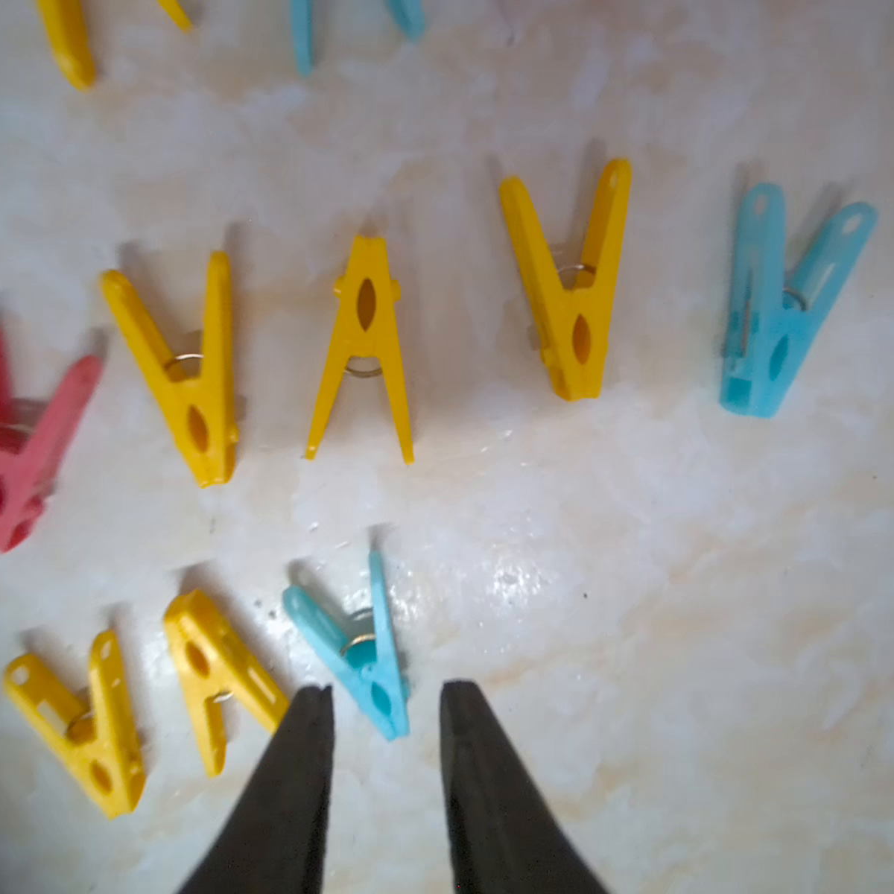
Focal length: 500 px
Prompt: In the camera's image, would moving the teal-blue clothespin seen at (359,659) straight to the right head it toward the red clothespin seen at (16,454)?
Response: no

Prompt: Gust hitting the red clothespin seen at (16,454) on its outward-facing side: would it move right or left in the photo?
Response: right

Prompt: To separate the blue clothespin seen at (776,311) from the yellow clothespin seen at (573,311) by inserting the gripper between them, on which side of the yellow clothespin seen at (573,311) does it enter in the image, left or right?
Response: right

Prompt: If the image is covered over from the top downward, is the teal-blue clothespin seen at (359,659) hidden before the red clothespin seen at (16,454)?
Response: no

Prompt: Which side edge of the image is the teal-blue clothespin seen at (359,659) not nearer to than the yellow clothespin seen at (573,311), left or right?
Response: right

Prompt: Suppose the photo is turned upside down. Does the blue clothespin seen at (776,311) end up nearer the top than the teal-blue clothespin seen at (359,659)?
Response: no

